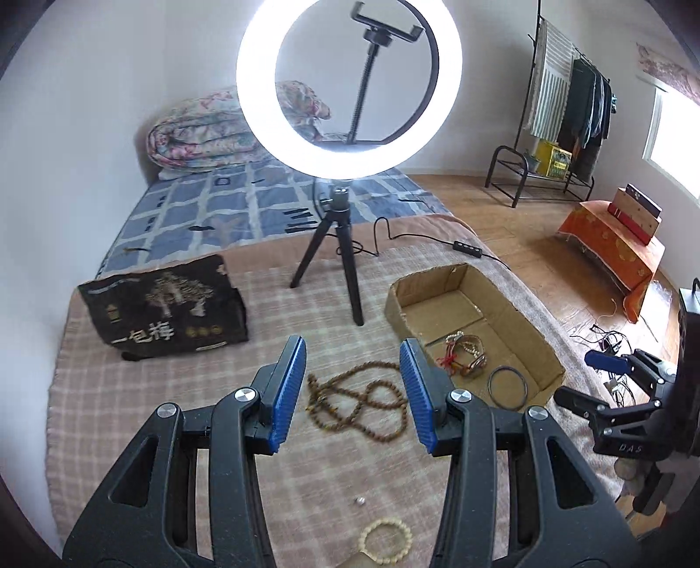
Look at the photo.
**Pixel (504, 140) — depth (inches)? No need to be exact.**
About 72 inches.

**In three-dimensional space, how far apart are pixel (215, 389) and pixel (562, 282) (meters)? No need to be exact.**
1.45 meters or so.

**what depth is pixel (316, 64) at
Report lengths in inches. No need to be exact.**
Maybe 45 inches.

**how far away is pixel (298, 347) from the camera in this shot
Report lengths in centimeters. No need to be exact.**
Roughly 11 centimeters.

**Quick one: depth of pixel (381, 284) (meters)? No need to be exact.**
The depth is 0.48 meters.

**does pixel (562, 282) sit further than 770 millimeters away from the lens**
Yes

